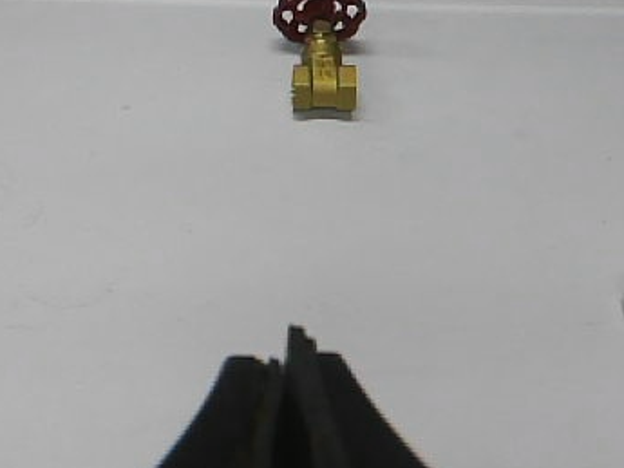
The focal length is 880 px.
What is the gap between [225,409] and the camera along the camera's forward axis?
0.106m

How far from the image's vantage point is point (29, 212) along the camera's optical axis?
0.420 metres

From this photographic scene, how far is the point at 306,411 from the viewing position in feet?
0.345

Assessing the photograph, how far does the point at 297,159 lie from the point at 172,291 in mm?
105

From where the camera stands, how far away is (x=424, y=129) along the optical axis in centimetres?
47.9

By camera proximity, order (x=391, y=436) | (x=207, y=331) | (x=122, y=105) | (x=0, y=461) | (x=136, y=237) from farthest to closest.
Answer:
(x=122, y=105) → (x=136, y=237) → (x=207, y=331) → (x=0, y=461) → (x=391, y=436)

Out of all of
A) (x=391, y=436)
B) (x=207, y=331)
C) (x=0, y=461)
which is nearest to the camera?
(x=391, y=436)

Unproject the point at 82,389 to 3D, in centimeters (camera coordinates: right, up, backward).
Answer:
(-9.3, -6.3, -36.0)

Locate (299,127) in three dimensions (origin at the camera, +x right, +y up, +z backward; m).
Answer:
(-0.007, 0.057, -0.474)

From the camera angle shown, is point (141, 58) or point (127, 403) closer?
point (127, 403)

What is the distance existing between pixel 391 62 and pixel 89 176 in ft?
0.618

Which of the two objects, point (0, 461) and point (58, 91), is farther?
point (58, 91)

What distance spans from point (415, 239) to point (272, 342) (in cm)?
9.1

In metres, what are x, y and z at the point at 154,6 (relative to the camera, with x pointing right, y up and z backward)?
(-0.096, 0.139, -0.536)

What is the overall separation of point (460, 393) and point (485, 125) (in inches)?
6.71

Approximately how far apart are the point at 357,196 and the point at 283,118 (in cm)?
6.8

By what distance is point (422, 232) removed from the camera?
42.9 centimetres

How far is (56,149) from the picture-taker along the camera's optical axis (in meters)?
0.450

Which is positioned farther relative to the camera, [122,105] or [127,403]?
[122,105]

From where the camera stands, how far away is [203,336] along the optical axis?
1.249 ft

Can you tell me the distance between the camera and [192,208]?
0.429m

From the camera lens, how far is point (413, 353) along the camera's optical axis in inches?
15.05
